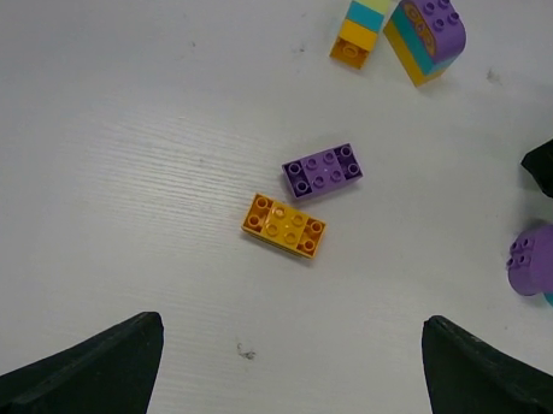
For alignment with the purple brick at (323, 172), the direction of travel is right.
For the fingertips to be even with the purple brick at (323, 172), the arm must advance 22.8 centimeters.
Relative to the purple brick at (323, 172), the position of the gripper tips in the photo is lower.
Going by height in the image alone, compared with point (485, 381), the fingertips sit higher.
